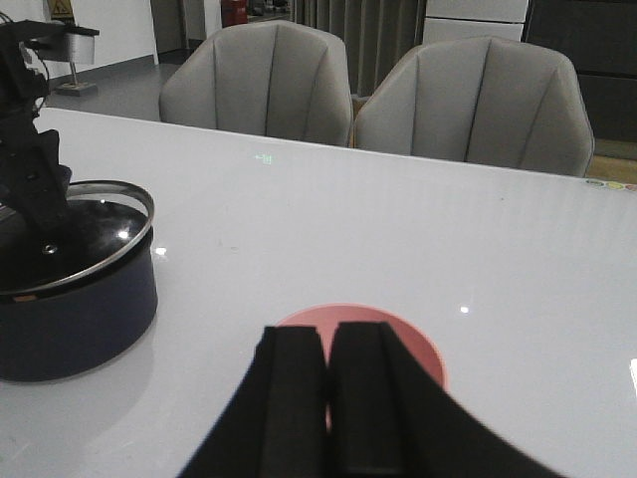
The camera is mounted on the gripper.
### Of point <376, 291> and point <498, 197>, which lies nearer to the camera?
Point <376, 291>.

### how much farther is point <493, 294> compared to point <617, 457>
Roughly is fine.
About 17 cm.

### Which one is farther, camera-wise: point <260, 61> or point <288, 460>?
Point <260, 61>.

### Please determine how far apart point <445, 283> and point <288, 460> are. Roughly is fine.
About 49 cm.

